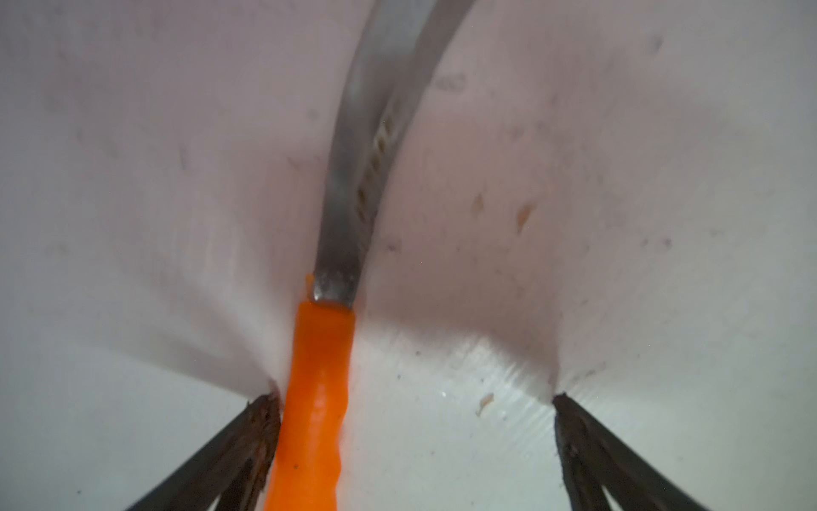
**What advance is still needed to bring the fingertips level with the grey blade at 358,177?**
7 mm

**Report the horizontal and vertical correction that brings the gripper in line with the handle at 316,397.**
28 mm left; 12 mm up

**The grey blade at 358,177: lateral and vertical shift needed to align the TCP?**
12 mm left; 72 mm up

